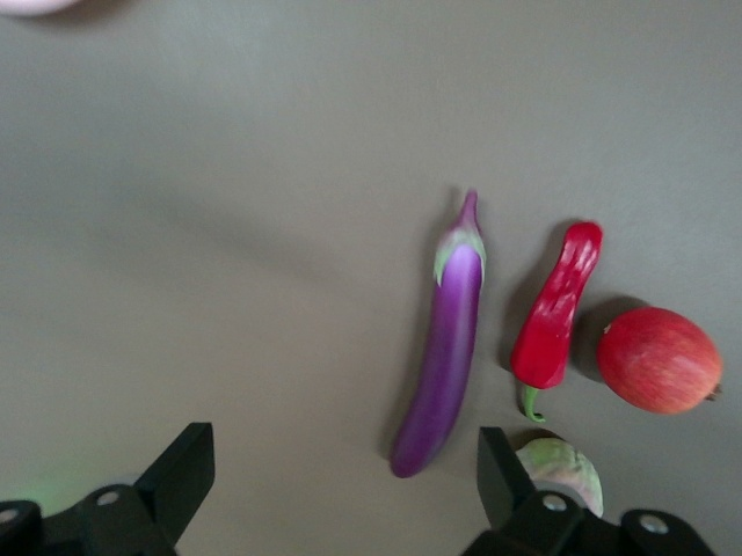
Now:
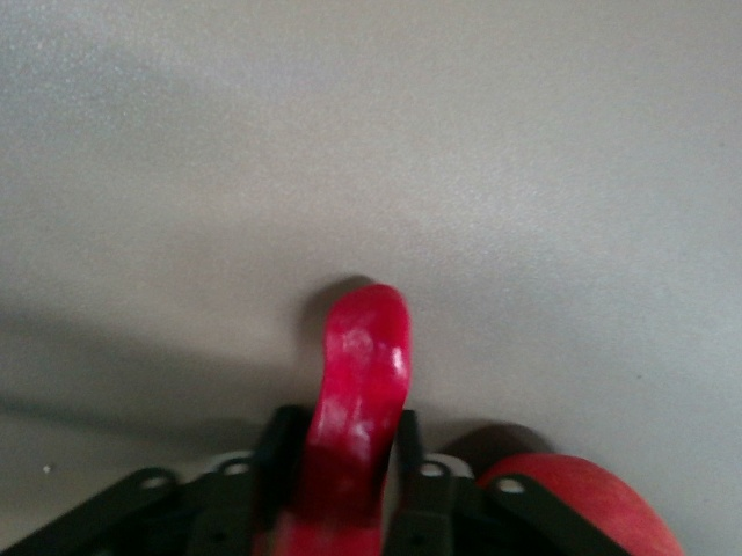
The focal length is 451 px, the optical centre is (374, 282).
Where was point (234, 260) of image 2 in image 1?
[521, 207]
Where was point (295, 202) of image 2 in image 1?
[548, 186]
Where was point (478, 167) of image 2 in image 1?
[628, 174]
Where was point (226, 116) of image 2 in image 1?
[527, 153]
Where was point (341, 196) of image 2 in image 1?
[567, 184]
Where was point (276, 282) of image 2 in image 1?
[536, 217]
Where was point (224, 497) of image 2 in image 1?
on the gripper
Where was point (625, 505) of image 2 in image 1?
[684, 322]
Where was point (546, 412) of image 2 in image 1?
[654, 293]
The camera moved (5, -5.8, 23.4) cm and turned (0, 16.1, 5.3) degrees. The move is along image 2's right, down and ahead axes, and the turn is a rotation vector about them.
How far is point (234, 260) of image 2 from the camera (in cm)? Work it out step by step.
Same point in image 1: (521, 207)
Lens distortion: small
With the camera's turn undone = (521, 207) rotated by (0, -16.1, -5.3) degrees = (382, 204)
Shift in x = 382 - 234 = 148 px
Pixels from centre = 382 - 374 = 8 px
Depth = (focal length · move right - pixels from centre · move ahead) / shift = (451 · 5 - 8 · 23.4) / 148 = (2255 - 187.2) / 148 = 2067.8 / 148 = 14.0 cm
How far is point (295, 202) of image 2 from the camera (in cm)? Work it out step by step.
Same point in image 1: (548, 186)
Lens distortion: small
With the camera's turn undone = (548, 186) rotated by (0, -16.1, -5.3) degrees = (405, 183)
Shift in x = 405 - 295 = 110 px
Pixels from centre = 405 - 374 = 31 px
Depth = (focal length · move right - pixels from centre · move ahead) / shift = (451 · 5 - 31 · 23.4) / 110 = (2255 - 725.4) / 110 = 1529.6 / 110 = 13.9 cm
